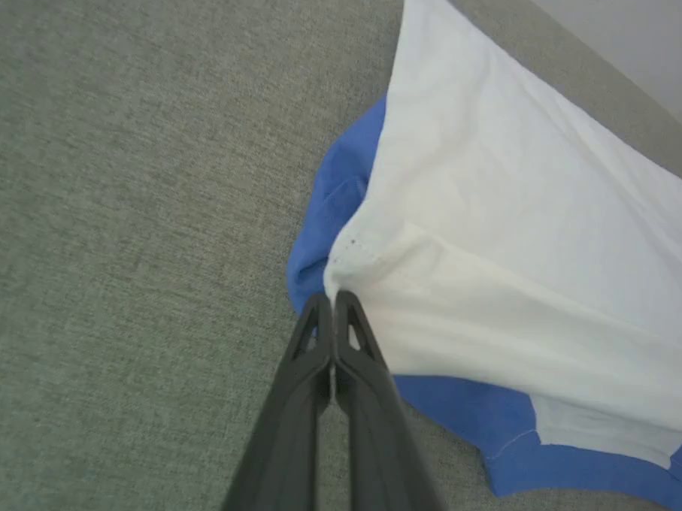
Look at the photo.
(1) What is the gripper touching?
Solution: The edge of the white fabric
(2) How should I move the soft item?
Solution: Pinch it firmly by an edge and lift slowly so it doesn't bunch up or slip.
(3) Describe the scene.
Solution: A white and blue piece of fabric, which looks like a garment, lies partly folded on a grey-green textured surface. Two dark gripper fingers reach in from the bottom and meet at the edge of the white part. A paler grey area shows in the top right corner.
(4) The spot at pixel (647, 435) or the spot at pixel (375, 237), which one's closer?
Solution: The spot at pixel (375, 237), it seems.
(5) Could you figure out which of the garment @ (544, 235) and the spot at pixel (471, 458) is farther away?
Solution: Farther: the garment @ (544, 235)
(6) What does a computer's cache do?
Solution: It keeps frequently used data close at hand so it can be accessed faster.
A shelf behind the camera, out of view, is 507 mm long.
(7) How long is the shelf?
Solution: 507 mm
